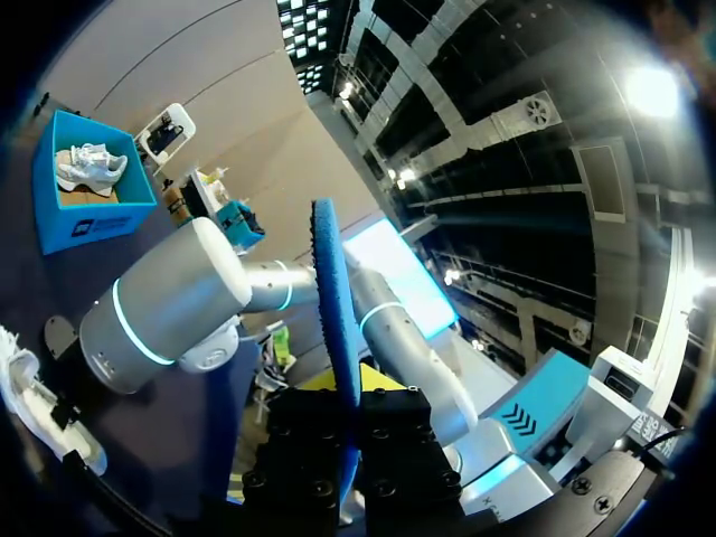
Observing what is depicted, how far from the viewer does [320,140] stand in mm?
2150

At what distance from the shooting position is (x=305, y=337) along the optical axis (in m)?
2.147

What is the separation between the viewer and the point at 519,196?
149.34 inches

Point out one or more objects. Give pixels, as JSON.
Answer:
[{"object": "insole", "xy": [333, 303]}]

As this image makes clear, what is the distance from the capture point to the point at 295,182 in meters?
2.172

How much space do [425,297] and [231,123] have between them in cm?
251.3

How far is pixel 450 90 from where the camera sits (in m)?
3.516

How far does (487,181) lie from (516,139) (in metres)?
1.354

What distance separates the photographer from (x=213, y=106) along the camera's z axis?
154.0cm

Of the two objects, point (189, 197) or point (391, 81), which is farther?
point (391, 81)

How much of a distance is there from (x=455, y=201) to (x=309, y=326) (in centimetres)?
520.9

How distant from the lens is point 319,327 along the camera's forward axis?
215.4 cm

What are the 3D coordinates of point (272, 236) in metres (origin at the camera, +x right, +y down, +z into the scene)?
(-0.815, -0.366, 2.197)

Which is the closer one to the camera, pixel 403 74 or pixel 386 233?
pixel 386 233

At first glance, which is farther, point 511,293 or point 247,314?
point 511,293

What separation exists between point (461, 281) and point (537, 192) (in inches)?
163.26

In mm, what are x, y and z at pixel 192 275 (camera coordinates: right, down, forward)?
(-121, 1, 146)

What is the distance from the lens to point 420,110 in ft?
14.896
